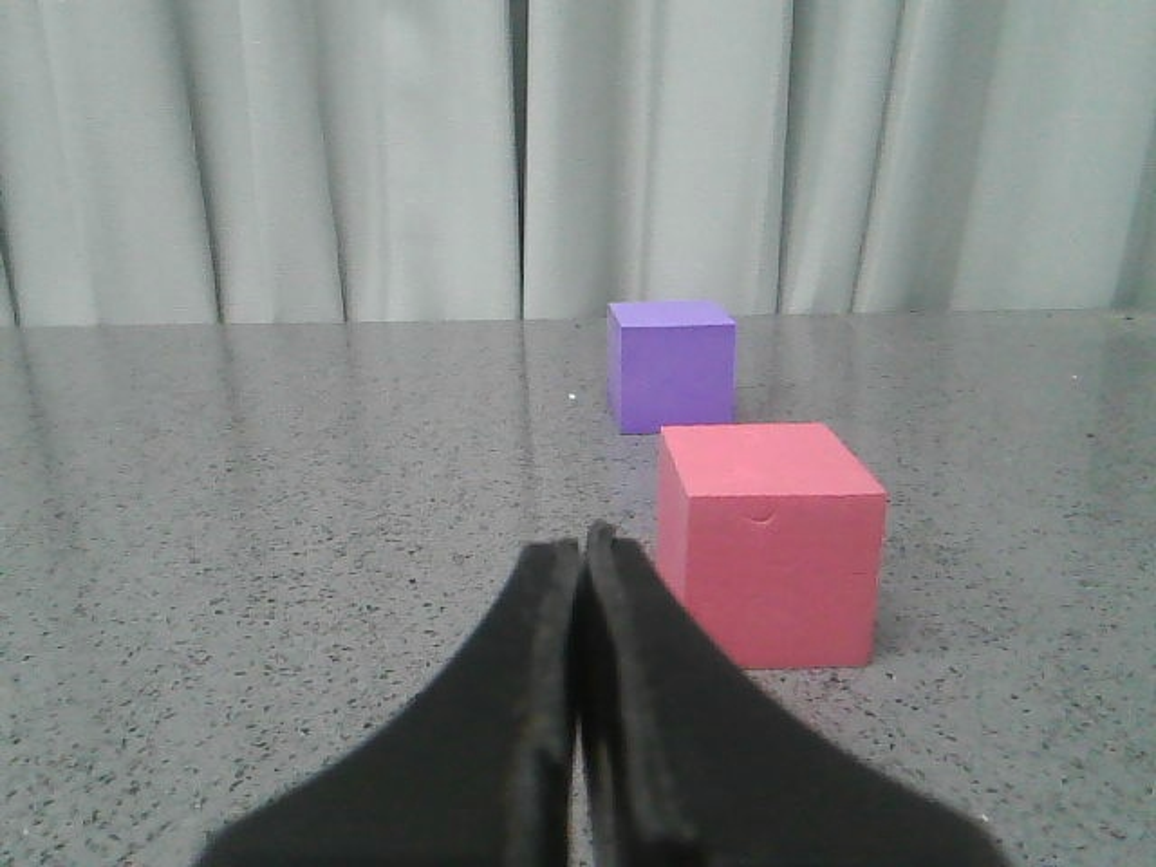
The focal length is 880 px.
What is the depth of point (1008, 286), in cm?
74.6
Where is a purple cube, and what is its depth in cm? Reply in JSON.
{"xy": [672, 347], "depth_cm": 46.2}
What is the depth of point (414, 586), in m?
0.33
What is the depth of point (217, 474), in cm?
43.3
